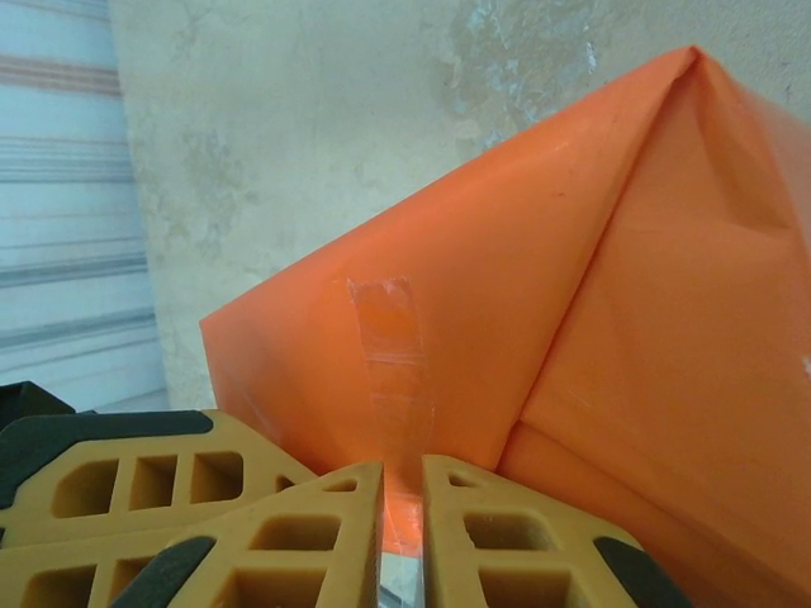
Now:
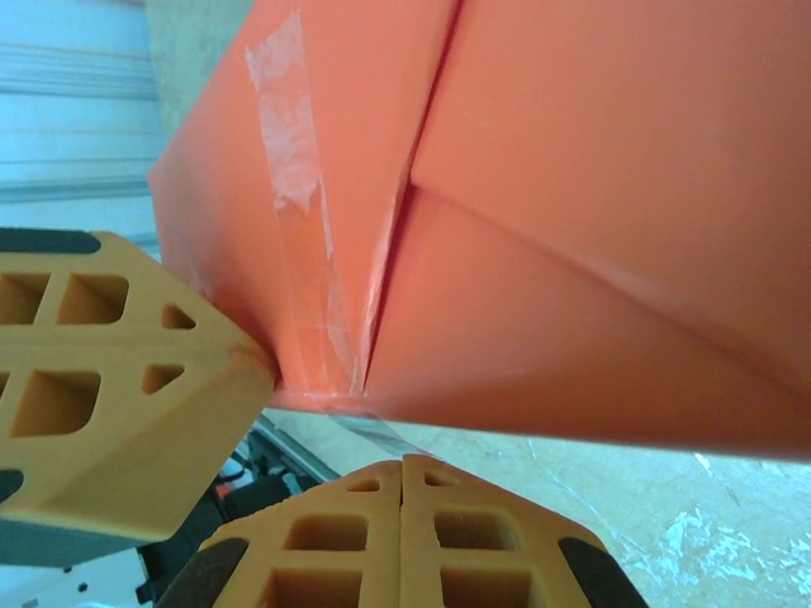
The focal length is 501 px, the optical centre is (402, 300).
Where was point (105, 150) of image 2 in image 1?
[80, 232]
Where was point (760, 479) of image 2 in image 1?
hidden
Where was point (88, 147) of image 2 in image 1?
[62, 230]
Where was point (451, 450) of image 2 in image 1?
hidden
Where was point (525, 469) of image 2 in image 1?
hidden
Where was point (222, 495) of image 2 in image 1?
hidden
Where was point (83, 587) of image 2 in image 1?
out of view
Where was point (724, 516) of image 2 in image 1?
hidden
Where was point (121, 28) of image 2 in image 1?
[97, 116]
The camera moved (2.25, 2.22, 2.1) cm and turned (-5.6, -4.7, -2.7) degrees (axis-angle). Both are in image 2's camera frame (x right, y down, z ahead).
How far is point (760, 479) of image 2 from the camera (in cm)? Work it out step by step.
Same point in image 1: hidden, so can't triangulate
Depth ≈ 17.2 cm
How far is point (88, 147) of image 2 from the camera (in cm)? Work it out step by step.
Same point in image 1: (62, 230)
Lens distortion: small
Without the rotation = (62, 230) rotated by (5.6, 4.7, 2.7) degrees = (118, 169)
Shift in x = 118 - 88 = 30 px
Pixels from centre = 118 - 402 = -284 px
Depth = (focal length · move right - pixels from centre · move ahead) / shift = (501 · 2.25 - (-284) · 2.1) / 30 = (1127.25 - (-596.4)) / 30 = 1723.65 / 30 = 57.5 cm
